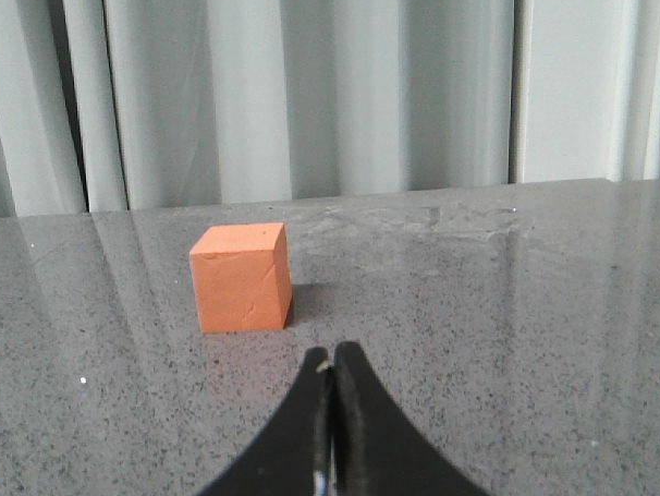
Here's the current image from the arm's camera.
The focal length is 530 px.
So is the surface at <558, 238> further from the camera than 100 cm, would you say?
No
Depth estimate for the surface at <359, 241>, please.
56.0 cm
i need the depth for the surface at <403, 245>
53.6 cm
From the viewpoint of this shot, is the surface at <322, 129> under 100 cm away?
Yes
Give the depth of the surface at <582, 352> relative to the camera.
33.0 cm
depth from camera for the surface at <172, 241>
60.6 cm
how far away is the surface at <369, 63> from the camera in this shot
68.1 cm
